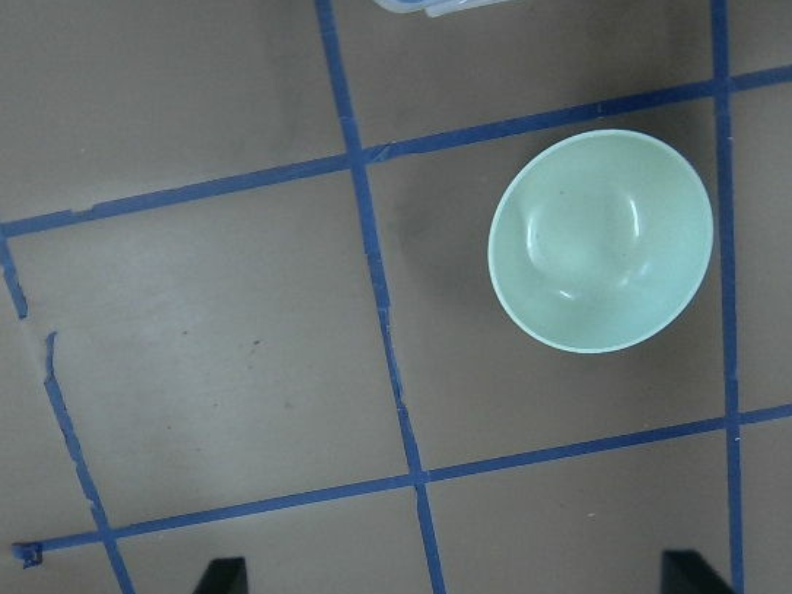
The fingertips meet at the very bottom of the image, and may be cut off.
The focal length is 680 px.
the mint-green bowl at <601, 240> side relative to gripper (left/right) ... right
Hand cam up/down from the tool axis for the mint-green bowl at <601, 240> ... up
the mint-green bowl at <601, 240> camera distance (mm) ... 455
